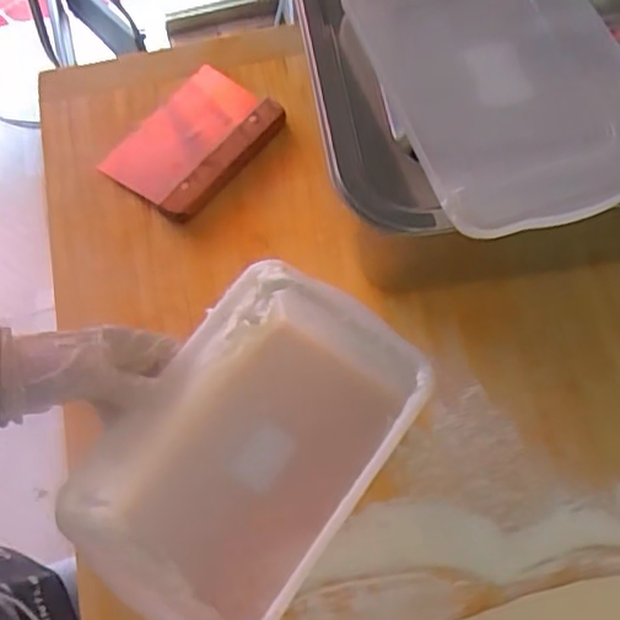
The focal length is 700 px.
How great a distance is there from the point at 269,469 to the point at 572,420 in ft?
0.776

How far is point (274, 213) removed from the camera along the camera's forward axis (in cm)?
60.0

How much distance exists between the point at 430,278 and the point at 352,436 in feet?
0.486

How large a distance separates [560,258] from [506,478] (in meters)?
0.187

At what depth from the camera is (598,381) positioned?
552mm

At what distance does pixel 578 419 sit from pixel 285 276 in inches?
10.14

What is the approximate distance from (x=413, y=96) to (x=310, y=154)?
158 mm

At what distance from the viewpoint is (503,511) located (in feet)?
1.670

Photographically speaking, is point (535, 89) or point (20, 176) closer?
point (535, 89)

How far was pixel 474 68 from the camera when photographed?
1.549 ft

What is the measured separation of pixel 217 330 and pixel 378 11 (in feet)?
0.852

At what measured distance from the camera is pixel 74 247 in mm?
587

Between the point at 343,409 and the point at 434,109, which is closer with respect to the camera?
the point at 434,109

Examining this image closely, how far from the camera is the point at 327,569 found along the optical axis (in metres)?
0.497

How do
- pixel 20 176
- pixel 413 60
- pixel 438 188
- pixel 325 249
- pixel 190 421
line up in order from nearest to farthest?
pixel 438 188 → pixel 413 60 → pixel 190 421 → pixel 325 249 → pixel 20 176

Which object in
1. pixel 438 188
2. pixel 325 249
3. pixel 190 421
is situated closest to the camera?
pixel 438 188

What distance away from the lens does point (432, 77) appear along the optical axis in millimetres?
472

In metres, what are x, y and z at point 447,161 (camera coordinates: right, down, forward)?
(0.088, -0.095, 0.441)

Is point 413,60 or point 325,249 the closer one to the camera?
point 413,60

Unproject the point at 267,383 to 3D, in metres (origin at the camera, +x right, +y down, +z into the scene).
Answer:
(-0.032, 0.055, 0.526)

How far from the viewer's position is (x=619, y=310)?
1.872 ft

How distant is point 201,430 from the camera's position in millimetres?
538

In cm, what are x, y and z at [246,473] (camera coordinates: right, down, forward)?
(-4.7, 12.1, 52.6)
